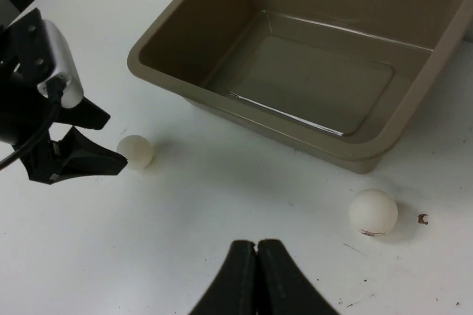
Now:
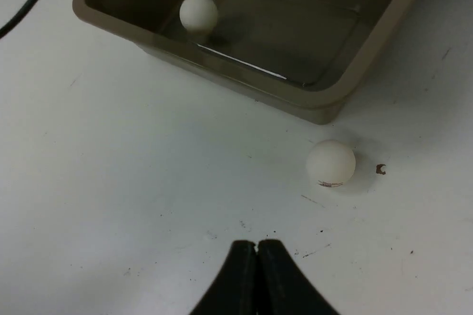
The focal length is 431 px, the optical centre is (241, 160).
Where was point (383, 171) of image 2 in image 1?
[425, 221]
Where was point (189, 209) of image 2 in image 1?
hidden
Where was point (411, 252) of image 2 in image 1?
[457, 303]
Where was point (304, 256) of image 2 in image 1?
[349, 305]
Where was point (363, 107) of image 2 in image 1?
[402, 158]
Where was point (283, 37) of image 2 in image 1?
[321, 90]
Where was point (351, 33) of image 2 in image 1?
[387, 86]
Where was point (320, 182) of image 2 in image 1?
[362, 231]
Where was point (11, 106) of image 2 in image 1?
hidden
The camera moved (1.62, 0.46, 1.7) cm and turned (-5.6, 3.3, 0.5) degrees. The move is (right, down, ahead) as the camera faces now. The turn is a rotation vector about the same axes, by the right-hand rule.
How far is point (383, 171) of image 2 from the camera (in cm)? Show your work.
Same point in image 1: (425, 221)
Lens distortion: small
Corrected for the turn = (425, 221) rotated by (5.6, -3.3, -0.5) degrees = (395, 176)
Shift in x = 395 - 383 = 12 px
Pixels from centre = 395 - 241 = 154 px
Depth = (focal length * move right - pixels from centre * move ahead) / shift = (431 * 1.62 - 154 * 1.7) / 12 = (698.22 - 261.8) / 12 = 436.42 / 12 = 36.4 cm
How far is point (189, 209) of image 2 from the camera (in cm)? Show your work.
Same point in image 1: hidden, so can't triangulate
Depth ≈ 40.3 cm
